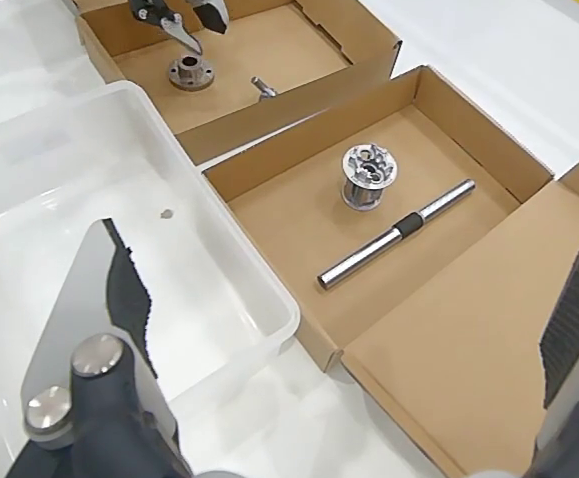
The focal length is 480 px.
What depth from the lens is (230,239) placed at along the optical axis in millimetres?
416

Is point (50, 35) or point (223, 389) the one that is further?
point (50, 35)

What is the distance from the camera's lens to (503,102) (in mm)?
1172

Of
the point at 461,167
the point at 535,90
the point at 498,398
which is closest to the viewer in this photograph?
the point at 498,398

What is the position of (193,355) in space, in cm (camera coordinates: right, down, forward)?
(-7.9, 9.7, 44.9)

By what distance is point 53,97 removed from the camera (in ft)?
1.82

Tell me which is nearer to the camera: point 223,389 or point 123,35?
point 223,389

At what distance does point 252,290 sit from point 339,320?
87 millimetres

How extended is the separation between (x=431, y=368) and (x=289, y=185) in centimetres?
24.4

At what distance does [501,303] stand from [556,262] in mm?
76

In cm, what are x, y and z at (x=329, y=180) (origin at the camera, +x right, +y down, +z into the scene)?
(4.1, -6.2, 53.6)

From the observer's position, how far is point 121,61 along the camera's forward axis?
0.60 m

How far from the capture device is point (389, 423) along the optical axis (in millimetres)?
422

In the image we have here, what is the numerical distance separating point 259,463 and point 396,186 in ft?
0.96

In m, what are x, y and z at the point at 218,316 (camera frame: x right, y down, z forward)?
(-0.062, 0.067, 0.462)

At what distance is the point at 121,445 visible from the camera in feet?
0.25

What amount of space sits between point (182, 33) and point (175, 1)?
2.50 inches

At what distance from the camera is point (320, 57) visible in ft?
2.08

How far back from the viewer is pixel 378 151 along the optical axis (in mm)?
497

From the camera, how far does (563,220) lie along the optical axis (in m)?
0.45

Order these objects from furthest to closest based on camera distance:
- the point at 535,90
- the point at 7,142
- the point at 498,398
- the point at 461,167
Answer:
the point at 535,90
the point at 461,167
the point at 7,142
the point at 498,398

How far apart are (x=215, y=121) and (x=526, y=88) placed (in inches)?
41.13
